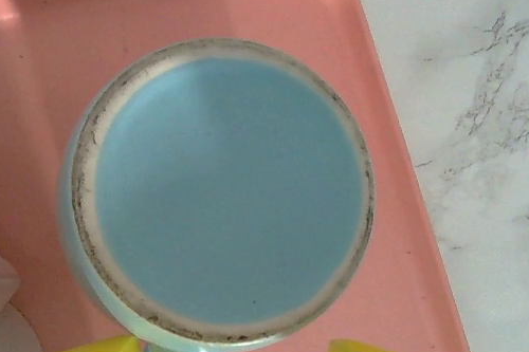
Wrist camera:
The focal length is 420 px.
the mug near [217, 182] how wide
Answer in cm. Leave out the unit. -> 5.8
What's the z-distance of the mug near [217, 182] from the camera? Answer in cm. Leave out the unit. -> 7.5
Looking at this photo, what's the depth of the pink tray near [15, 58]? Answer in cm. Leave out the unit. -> 16.5
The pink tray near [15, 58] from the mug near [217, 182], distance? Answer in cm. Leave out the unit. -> 13.8
